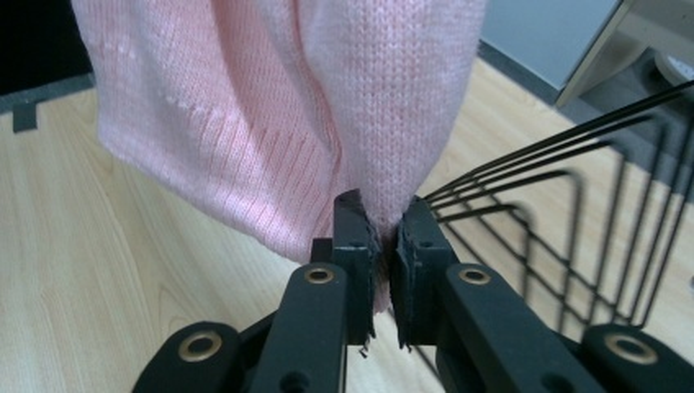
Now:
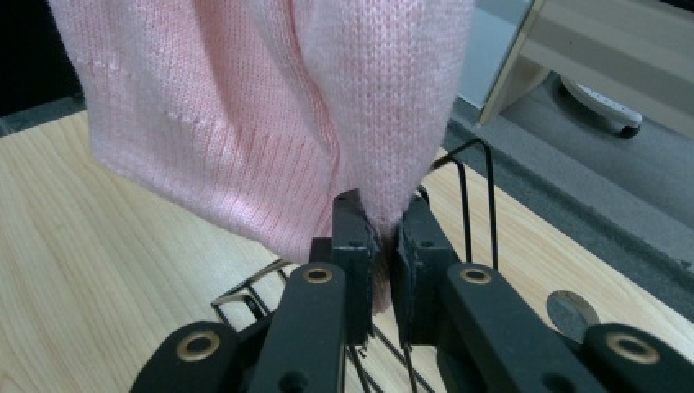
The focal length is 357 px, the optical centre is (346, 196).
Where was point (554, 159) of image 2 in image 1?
[638, 149]
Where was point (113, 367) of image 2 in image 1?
[254, 292]
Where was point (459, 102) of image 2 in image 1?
[535, 83]
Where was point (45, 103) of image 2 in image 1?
hidden
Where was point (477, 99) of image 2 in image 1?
[557, 79]
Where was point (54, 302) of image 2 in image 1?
[195, 227]
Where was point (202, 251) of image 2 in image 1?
hidden
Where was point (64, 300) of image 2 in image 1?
[204, 227]
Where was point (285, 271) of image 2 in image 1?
hidden
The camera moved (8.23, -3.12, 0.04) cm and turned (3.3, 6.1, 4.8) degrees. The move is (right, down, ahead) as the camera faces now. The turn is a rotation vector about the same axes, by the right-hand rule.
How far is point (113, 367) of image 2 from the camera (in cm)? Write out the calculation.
In image 1: (254, 292)
Lens distortion: small
Without the rotation = (254, 292) rotated by (-3.3, -6.1, -4.8) degrees = (220, 327)
Disparity in x = 220 - 113 = 107 px
Pixels from centre = 220 - 346 = -126 px
Depth = (focal length * move right - pixels from centre * move ahead) / disparity = (357 * 8.23 - (-126) * 0.04) / 107 = (2938.11 - (-5.04)) / 107 = 2943.15 / 107 = 27.5 cm
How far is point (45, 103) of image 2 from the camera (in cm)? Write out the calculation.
In image 1: hidden, so can't triangulate
Estimated depth ~ 128.8 cm
